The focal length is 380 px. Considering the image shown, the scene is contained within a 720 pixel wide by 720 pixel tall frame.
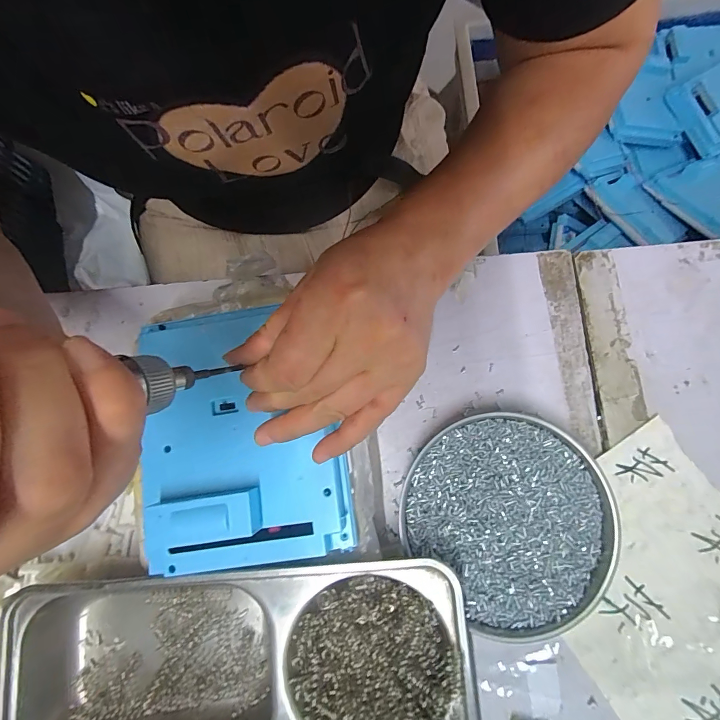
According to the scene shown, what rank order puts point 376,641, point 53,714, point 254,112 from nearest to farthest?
point 254,112 < point 376,641 < point 53,714

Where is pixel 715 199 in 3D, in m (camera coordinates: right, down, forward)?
(0.568, -0.257, 0.570)

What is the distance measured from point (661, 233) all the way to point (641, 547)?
0.531m

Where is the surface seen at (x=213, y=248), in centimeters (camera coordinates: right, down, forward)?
(-15.2, -11.7, 39.9)

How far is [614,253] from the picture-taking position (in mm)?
282

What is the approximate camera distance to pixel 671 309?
0.900 feet

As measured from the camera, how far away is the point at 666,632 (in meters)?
0.235

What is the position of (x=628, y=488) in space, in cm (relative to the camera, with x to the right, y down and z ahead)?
(18.7, 8.9, 25.5)

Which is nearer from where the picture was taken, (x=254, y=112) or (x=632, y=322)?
(x=254, y=112)

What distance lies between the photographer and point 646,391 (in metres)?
0.265

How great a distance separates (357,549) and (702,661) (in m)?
0.231

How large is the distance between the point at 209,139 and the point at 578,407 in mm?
298

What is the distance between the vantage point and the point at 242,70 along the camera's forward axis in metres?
0.175

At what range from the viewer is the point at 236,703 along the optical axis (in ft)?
0.833

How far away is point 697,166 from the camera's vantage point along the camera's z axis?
0.595 meters

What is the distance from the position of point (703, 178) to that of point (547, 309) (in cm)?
58.0

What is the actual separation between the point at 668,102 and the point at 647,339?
1.997 feet

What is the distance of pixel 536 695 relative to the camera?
0.799ft

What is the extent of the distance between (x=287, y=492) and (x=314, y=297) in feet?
0.417

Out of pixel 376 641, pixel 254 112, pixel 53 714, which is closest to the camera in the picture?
pixel 254 112

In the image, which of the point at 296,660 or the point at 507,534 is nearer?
the point at 296,660

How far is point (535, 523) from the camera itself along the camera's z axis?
25.4 centimetres
